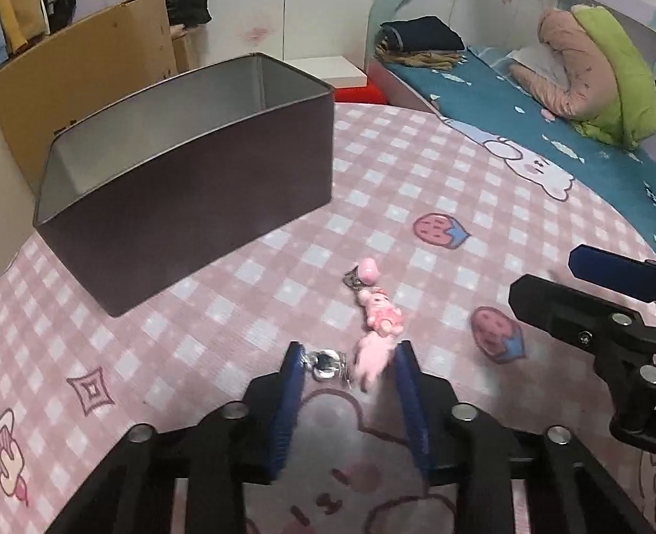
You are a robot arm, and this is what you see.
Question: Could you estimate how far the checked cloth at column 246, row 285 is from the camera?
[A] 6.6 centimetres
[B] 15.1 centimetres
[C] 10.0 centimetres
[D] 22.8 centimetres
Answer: [B]

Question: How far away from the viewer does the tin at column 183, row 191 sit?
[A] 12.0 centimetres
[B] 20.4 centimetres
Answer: [A]

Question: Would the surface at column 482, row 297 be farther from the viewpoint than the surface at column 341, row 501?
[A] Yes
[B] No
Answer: [A]

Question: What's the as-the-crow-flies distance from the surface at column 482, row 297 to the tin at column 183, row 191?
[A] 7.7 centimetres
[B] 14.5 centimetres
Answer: [B]

